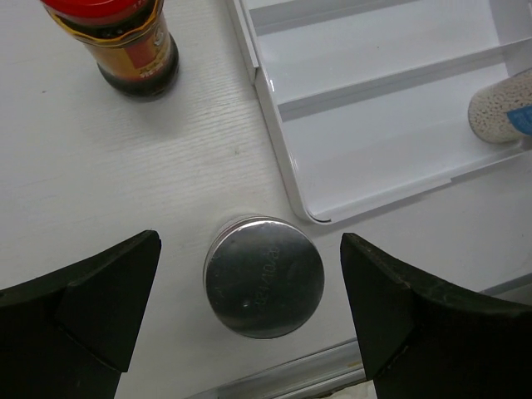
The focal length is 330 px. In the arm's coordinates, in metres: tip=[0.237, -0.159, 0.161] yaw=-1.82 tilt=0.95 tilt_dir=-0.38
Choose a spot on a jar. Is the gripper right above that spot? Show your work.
Jar: at (125, 33)
Spot straight below the gripper: (247, 239)
Offset right in the image ≈ -0.065 m
Offset up in the image ≈ 0.113 m
Image right, in the arm's axes = (cos(yaw), sin(yaw)) = (cos(-1.82), sin(-1.82)) = (-0.247, -0.969)
Image up, in the arm's axes = (-sin(yaw), cos(yaw)) = (0.969, -0.247)
Move = offset right * image right + offset up * image up = -0.065 * (-0.247, -0.969) + 0.113 * (0.969, -0.247) = (0.126, 0.035) m
New position = tip + move = (0.237, -0.159) + (0.126, 0.035) = (0.363, -0.124) m
Distance to move = sqrt(0.126^2 + 0.035^2) = 0.131 m
Lined up (within 0.02 m)? 0.131 >= 0.02, so no
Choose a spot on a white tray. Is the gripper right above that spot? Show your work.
White tray: at (366, 83)
Spot straight below the gripper: (247, 239)
Offset right in the image ≈ 0.130 m
Offset up in the image ≈ 0.137 m
Image right, in the arm's axes = (cos(yaw), sin(yaw)) = (cos(-1.82), sin(-1.82)) = (-0.247, -0.969)
Image up, in the arm's axes = (-sin(yaw), cos(yaw)) = (0.969, -0.247)
Move = offset right * image right + offset up * image up = 0.130 * (-0.247, -0.969) + 0.137 * (0.969, -0.247) = (0.101, -0.160) m
New position = tip + move = (0.237, -0.159) + (0.101, -0.160) = (0.338, -0.319) m
Distance to move = sqrt(0.101^2 + (-0.160)^2) = 0.189 m
Lined up (within 0.02 m)? 0.189 >= 0.02, so no
